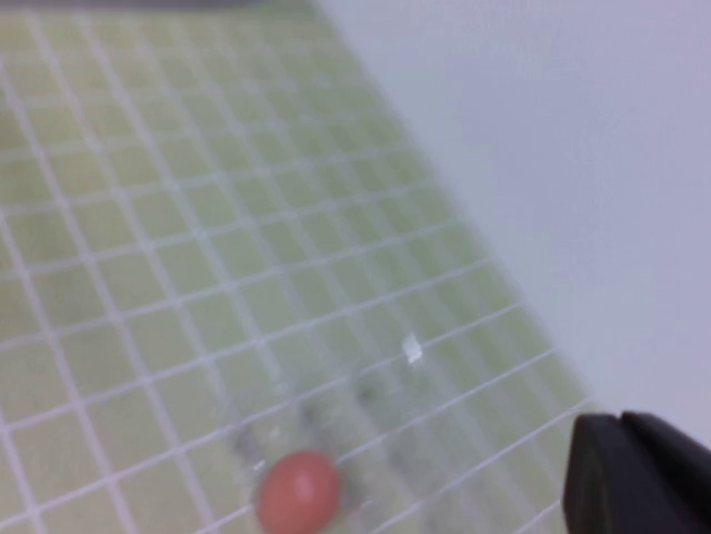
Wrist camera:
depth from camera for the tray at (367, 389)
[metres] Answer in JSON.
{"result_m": 0.494}
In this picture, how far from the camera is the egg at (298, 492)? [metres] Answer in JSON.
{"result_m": 0.420}
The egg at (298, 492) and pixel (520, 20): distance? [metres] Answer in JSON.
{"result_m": 0.384}
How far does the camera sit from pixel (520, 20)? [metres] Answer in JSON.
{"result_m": 0.524}
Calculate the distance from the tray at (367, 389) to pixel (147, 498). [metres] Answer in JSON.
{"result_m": 0.173}
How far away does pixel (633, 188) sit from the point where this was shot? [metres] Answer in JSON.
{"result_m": 0.476}
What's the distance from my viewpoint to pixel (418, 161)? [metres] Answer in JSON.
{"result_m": 0.658}
